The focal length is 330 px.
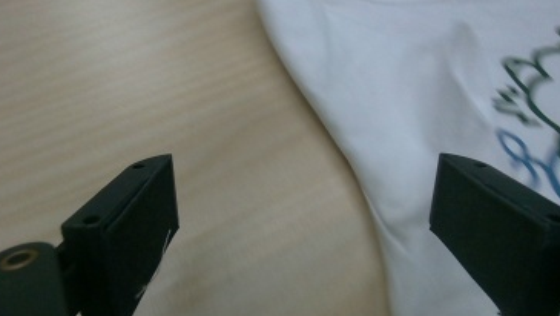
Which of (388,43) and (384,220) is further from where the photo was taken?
(388,43)

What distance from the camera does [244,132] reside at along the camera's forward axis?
14.7 cm

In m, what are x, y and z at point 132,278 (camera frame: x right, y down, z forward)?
(-0.032, 0.026, 0.072)

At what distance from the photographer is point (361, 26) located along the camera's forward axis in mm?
189

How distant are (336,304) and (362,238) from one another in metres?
0.026

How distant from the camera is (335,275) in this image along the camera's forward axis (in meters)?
0.117

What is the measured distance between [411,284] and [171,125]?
0.374ft

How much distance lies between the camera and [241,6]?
0.198 metres

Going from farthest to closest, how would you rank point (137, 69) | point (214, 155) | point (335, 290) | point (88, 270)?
point (137, 69)
point (214, 155)
point (335, 290)
point (88, 270)

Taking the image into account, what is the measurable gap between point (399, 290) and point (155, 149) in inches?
4.24

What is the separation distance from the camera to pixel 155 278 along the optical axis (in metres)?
0.113

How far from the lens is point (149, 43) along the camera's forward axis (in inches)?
6.94

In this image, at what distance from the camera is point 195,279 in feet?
0.373

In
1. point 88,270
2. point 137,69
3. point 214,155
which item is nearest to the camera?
point 88,270

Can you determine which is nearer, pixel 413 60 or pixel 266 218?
pixel 266 218

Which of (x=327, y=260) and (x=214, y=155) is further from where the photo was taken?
(x=214, y=155)

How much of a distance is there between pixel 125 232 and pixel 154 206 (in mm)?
13

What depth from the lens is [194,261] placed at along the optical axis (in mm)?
117

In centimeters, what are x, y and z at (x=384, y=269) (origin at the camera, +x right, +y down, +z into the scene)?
(3.7, 3.9, 11.9)

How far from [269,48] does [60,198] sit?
0.395 ft

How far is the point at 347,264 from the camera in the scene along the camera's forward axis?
119 millimetres

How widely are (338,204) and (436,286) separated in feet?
0.140

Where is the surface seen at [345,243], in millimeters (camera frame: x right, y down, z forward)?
(24, 31, 123)
